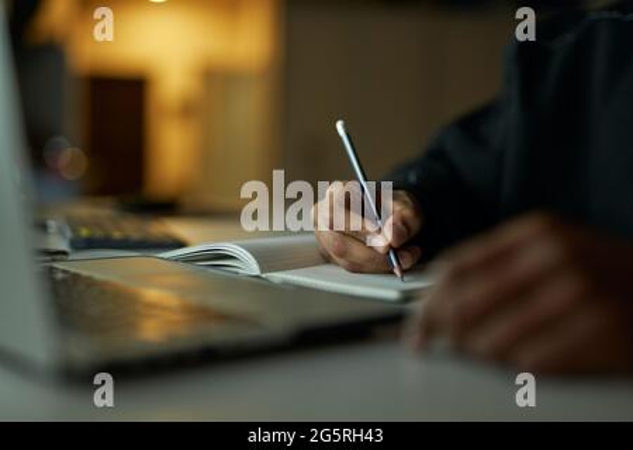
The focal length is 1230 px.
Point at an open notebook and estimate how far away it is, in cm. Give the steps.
Position in the image: (297, 267)
Opposite edges: (162, 253), (426, 287)
Span in pixels = √((426 − 162)² + (287 − 253)²) = 266 px
Physical span ≈ 26.4 cm
Depth = focal length × physical span ÷ span in pixels = 1230 × 26.4 ÷ 266 = 122.1 cm
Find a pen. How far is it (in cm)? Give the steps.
Position in the image: (367, 193)
Opposite edges: (338, 121), (403, 280)
Span in pixels = √((403 − 338)² + (280 − 121)²) = 172 px
Physical span ≈ 16.9 cm
Depth = focal length × physical span ÷ span in pixels = 1230 × 16.9 ÷ 172 = 120.9 cm
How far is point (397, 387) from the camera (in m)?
0.884
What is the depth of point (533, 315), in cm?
86.3
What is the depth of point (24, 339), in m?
0.871
